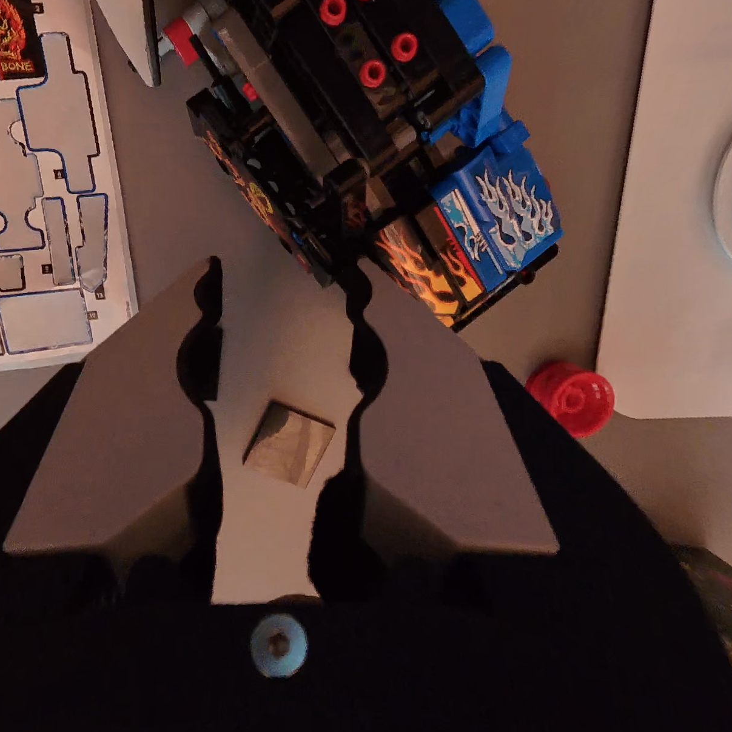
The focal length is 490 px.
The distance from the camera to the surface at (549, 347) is 0.250 m.
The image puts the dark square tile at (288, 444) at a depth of 0.224 m.
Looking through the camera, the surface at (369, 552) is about 0.253 m away.
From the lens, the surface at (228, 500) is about 0.225 m away.
